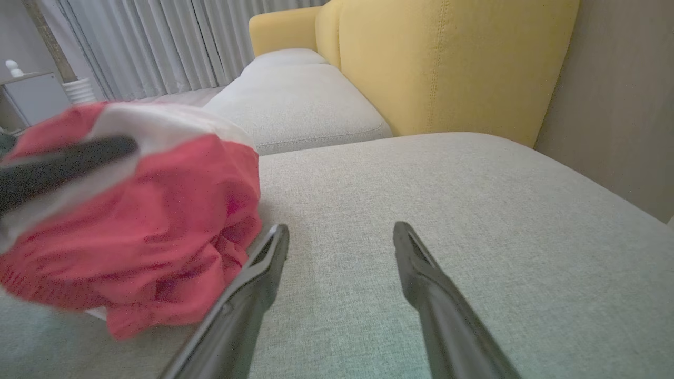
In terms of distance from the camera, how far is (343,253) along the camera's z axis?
209 mm

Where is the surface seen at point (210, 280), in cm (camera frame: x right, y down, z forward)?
(-7.7, 4.2, 15.6)

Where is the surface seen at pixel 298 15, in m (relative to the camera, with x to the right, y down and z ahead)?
(-0.348, -1.762, 2.300)

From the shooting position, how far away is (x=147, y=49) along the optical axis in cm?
288.6

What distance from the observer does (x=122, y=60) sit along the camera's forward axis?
289.7 cm

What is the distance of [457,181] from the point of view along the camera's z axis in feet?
0.955

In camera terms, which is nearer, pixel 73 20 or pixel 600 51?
pixel 600 51

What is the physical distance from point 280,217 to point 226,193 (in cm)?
8.6

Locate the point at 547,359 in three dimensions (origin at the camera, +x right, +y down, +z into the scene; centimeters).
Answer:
(12.0, 8.5, 14.3)

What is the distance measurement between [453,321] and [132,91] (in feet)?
13.786

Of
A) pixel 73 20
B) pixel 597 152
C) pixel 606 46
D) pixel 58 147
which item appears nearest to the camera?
pixel 58 147

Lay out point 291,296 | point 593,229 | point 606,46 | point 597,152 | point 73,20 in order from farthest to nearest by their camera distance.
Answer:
point 73,20 → point 597,152 → point 606,46 → point 593,229 → point 291,296

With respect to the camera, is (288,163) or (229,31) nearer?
(288,163)

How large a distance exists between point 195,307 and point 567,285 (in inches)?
9.72

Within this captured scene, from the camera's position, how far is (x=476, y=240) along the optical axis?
21.4 cm

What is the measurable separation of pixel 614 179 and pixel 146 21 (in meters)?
4.035

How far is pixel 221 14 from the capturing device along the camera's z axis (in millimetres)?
2832

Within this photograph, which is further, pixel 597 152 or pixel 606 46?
pixel 597 152

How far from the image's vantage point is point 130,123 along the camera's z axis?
13.8cm

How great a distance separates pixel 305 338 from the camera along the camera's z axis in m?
0.159

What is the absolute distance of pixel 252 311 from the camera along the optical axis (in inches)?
2.76

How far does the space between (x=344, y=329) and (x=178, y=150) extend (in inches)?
5.73

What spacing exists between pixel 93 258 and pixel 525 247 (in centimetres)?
28.3
